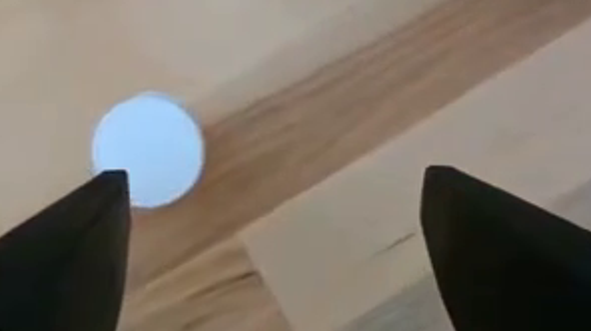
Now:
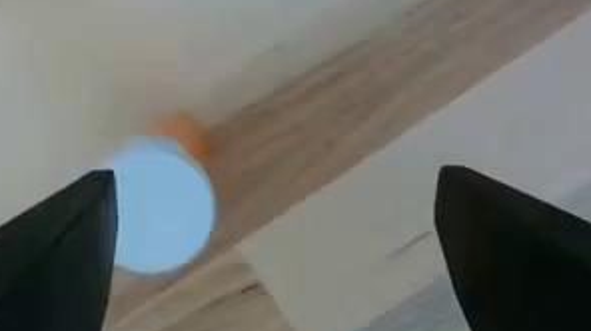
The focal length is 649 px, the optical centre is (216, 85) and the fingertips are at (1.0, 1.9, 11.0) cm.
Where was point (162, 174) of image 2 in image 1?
[158, 121]
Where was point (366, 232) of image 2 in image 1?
[356, 227]
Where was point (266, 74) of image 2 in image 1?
[270, 75]
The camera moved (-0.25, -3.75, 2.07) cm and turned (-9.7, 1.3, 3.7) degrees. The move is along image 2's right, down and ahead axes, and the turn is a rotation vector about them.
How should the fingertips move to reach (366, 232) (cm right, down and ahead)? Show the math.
In image 1: (356, 227)
Lens distortion: small
Without the rotation = (356, 227) rotated by (9.7, -1.3, -3.7) degrees = (343, 106)
Disparity in y = 106 - 232 = -126 px
Pixels from centre = 106 - 85 = 21 px
Depth = (focal length * move down - pixels from centre * move ahead) / disparity = (649 * (-3.75) - 21 * 2.07) / (-126) = (-2433.75 - 43.47) / (-126) = -2477.22 / (-126) = 19.7 cm
Right of the camera = (x - centre x) * depth / focal length = (366 - 216) * 19.7 / 649 = 4.6 cm
Down from the camera = (y - centre y) * depth / focal length = (232 - 85) * 19.7 / 649 = 4.5 cm
Offset = (right, down, depth) - fingertips = (4.6, 4.5, 19.7) - (1.0, 1.9, 11.0) = (3.6, 2.6, 8.7) cm
Between the fingers? no
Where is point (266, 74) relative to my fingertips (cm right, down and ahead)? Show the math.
In image 1: (270, 75)
Lens distortion: small
Without the rotation = (270, 75) rotated by (9.7, -1.3, -3.7) degrees = (252, -39)
Disparity in y = -39 - 74 = -113 px
Pixels from centre = -39 - 85 = -124 px
Depth = (focal length * move down - pixels from centre * move ahead) / disparity = (649 * (-3.75) - (-124) * 2.07) / (-113) = (-2433.75 - (-256.68)) / (-113) = -2177.07 / (-113) = 19.3 cm
Right of the camera = (x - centre x) * depth / focal length = (266 - 216) * 19.3 / 649 = 1.5 cm
Down from the camera = (y - centre y) * depth / focal length = (74 - 85) * 19.3 / 649 = -0.3 cm
Offset = (right, down, depth) - fingertips = (1.5, -0.3, 19.3) - (1.0, 1.9, 11.0) = (0.5, -2.2, 8.3) cm
Between the fingers? no
